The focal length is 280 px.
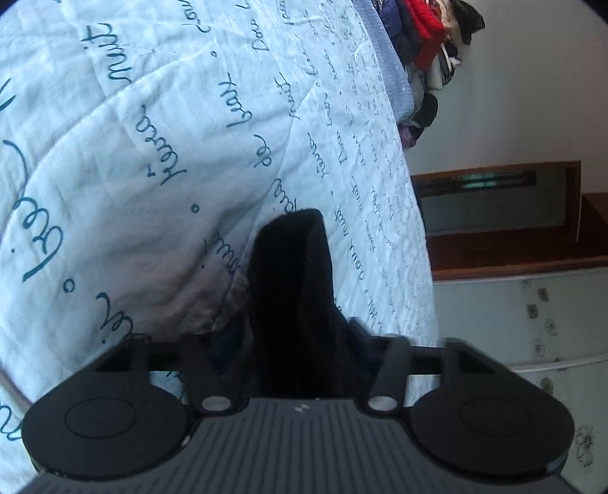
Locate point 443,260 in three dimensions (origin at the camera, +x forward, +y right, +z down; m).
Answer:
(2.078, 1.156, 0.045)

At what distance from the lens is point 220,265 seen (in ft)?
0.479

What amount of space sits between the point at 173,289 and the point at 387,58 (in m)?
1.080

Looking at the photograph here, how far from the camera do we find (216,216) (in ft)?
0.473

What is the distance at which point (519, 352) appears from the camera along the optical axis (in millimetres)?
1019

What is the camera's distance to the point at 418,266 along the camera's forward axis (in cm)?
64.2

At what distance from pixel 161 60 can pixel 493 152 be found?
273.1cm

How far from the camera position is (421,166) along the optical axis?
7.859 feet

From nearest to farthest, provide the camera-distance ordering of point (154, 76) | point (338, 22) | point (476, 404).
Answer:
point (476, 404) < point (154, 76) < point (338, 22)

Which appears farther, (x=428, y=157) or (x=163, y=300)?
(x=428, y=157)

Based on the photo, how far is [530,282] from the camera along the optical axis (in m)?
1.334

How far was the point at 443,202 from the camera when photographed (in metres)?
3.854

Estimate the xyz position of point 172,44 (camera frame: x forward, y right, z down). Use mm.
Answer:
(114, -71, -117)

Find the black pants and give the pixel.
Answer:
(293, 289)

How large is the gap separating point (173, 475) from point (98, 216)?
96 millimetres

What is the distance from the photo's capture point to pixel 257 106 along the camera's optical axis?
174mm

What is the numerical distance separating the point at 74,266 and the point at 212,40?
154 mm

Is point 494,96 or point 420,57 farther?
point 494,96
